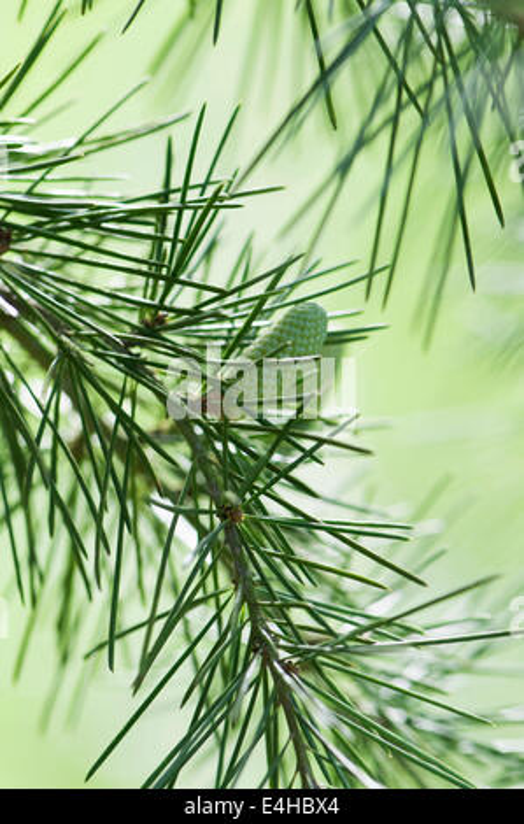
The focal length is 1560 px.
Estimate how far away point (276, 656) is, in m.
0.35
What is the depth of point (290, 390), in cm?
36.3
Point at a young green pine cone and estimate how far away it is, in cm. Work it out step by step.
Position in the image: (291, 335)
Opposite edges: (246, 358), (326, 318)
Apparent span = √((326 − 246)² + (358 − 318)²) = 89 px
Actual span ≈ 2.1 cm
Distance from the camera = focal length × actual span ÷ apparent span = 1560 × 2.1 ÷ 89 = 36.8 cm
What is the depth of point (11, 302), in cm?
38.0
